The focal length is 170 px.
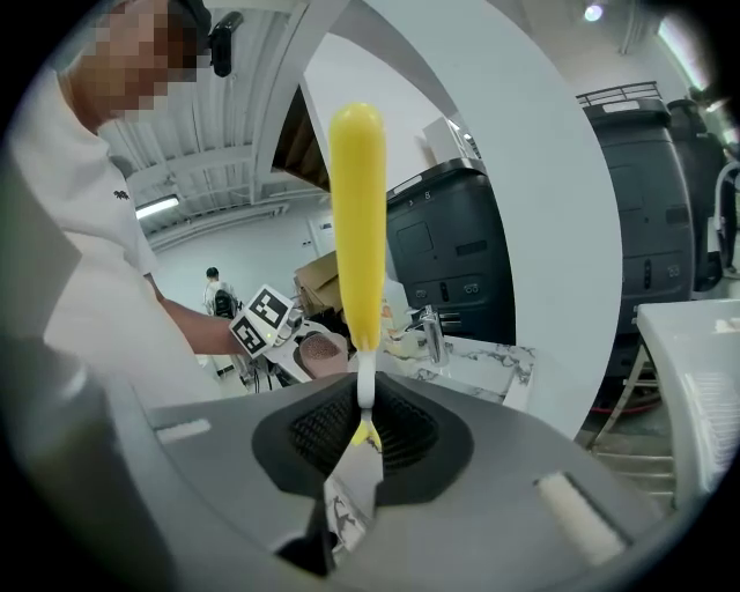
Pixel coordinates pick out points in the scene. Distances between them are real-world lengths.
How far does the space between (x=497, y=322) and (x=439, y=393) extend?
718mm

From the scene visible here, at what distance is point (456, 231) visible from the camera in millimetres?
607

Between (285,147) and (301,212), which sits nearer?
(285,147)

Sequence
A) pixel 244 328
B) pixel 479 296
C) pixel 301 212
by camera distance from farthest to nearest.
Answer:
1. pixel 301 212
2. pixel 479 296
3. pixel 244 328

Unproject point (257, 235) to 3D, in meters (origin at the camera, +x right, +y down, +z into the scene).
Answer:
(-2.273, -1.118, 3.059)

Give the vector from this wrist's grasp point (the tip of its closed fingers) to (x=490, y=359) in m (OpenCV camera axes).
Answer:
(0.286, 0.105, 0.238)

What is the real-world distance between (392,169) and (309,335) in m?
1.358

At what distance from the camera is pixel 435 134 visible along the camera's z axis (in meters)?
1.326

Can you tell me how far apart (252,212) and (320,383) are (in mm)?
3716

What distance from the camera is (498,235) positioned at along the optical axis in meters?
0.542

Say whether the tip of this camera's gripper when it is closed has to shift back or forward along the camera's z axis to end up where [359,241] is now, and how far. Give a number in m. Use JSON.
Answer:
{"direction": "back", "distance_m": 0.028}

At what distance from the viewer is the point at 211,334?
24.8 centimetres

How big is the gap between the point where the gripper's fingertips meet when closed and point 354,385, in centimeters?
1.3

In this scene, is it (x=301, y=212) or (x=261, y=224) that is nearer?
(x=261, y=224)

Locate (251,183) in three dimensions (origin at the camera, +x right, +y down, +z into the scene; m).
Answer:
(-1.689, -1.529, 1.960)

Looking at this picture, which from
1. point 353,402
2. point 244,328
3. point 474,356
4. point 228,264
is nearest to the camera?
point 353,402

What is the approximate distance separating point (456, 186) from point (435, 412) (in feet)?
2.333

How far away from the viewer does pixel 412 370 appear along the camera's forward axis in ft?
1.543

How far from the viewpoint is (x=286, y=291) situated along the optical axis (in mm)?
3372

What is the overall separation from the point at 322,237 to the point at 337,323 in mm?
3113

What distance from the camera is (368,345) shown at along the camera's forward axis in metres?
0.098

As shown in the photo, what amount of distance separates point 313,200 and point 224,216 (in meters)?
1.944

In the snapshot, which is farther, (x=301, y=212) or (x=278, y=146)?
(x=301, y=212)

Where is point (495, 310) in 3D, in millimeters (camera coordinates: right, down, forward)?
(492, 77, 602)

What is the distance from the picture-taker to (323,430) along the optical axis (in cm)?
6.8

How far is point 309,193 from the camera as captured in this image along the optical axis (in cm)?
292.7

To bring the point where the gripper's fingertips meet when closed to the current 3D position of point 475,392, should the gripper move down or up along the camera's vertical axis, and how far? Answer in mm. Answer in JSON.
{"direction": "down", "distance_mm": 167}
